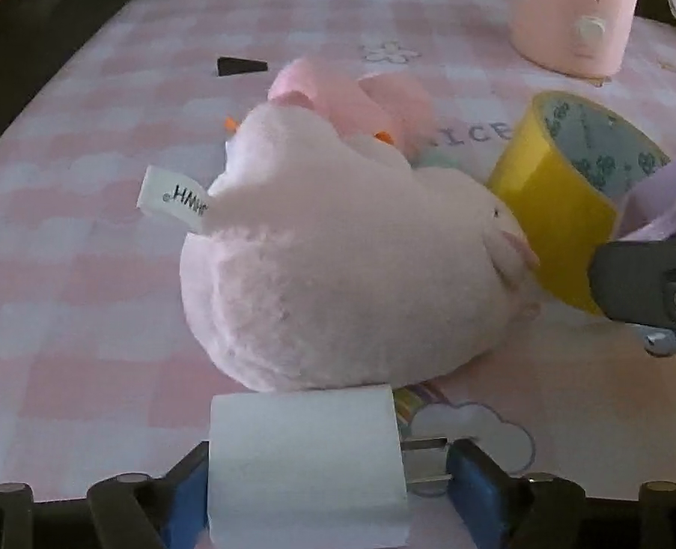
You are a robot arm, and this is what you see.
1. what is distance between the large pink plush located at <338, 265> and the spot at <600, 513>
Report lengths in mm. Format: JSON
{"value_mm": 82}
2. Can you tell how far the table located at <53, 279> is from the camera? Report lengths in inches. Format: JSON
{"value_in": 8.5}
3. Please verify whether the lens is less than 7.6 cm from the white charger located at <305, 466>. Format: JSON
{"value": false}
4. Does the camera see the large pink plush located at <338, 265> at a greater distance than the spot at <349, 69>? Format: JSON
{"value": false}
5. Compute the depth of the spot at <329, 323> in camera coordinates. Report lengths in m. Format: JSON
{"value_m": 0.139}
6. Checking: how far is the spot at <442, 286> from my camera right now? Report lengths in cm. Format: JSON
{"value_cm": 14.9}
